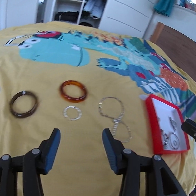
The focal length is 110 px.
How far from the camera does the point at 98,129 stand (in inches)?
9.48

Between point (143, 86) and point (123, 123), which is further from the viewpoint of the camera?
point (143, 86)

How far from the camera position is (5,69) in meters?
0.246

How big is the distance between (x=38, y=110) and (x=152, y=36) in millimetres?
1663

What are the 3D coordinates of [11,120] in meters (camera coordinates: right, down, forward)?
(-0.185, 0.047, 0.170)

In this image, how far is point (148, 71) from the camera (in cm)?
58.1

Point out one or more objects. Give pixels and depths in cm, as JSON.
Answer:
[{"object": "bed", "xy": [65, 72], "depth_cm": 32.5}]

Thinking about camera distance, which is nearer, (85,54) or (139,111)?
(139,111)

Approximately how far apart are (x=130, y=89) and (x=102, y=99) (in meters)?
0.134

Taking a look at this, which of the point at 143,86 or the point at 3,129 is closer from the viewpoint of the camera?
the point at 3,129

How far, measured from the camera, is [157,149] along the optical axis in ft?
0.774

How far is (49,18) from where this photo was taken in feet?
3.246

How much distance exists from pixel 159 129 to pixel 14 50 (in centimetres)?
62.2

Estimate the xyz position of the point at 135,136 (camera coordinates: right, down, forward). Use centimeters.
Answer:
(10.4, 10.0, 25.9)

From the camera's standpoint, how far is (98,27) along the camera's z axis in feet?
4.201

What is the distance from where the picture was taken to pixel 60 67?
337mm

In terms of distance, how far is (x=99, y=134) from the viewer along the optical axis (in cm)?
23.3

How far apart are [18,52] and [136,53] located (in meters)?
0.831
